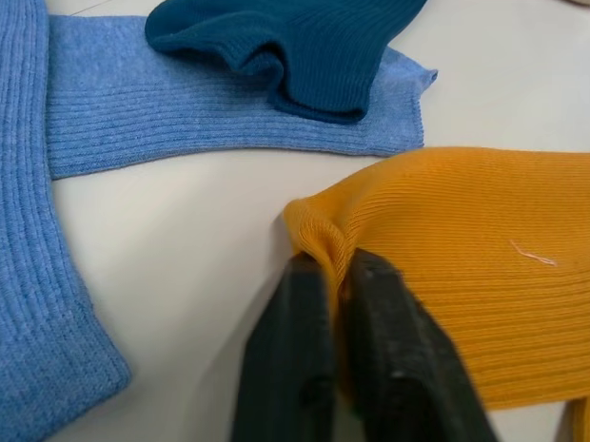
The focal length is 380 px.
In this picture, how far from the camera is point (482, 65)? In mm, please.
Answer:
186 millimeters
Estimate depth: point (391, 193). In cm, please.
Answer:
10.4 centimeters
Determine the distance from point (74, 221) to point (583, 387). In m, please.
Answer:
0.139 meters
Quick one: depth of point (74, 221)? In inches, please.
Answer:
3.9 inches
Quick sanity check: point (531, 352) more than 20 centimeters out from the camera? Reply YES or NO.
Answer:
NO
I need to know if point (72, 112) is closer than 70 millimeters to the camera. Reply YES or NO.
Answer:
NO
